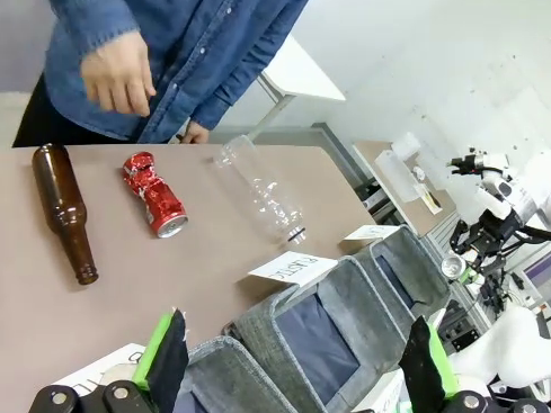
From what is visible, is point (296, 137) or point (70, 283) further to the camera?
point (296, 137)

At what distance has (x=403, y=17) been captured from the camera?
3.040 m

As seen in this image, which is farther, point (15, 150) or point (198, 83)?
point (198, 83)

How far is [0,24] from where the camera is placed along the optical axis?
151.7cm

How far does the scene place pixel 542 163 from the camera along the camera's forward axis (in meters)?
0.756

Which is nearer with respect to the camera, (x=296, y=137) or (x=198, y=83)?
(x=198, y=83)

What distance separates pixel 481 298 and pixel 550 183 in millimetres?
1437

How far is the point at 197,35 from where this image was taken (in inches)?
23.71

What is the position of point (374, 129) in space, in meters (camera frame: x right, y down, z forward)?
(0.936, -0.729, 3.754)

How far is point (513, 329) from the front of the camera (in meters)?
0.791

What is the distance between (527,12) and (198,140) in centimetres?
335.7

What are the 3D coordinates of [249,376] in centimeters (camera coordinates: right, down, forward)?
(-3.0, 19.7, 44.7)

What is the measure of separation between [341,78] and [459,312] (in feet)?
7.298

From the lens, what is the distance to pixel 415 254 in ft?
3.291

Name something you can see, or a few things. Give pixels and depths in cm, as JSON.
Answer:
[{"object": "red can", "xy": [156, 190], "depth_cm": 58.7}]

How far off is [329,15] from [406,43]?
3.938 feet

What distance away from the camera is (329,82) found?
74.34 inches

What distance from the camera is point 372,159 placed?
6.902 feet
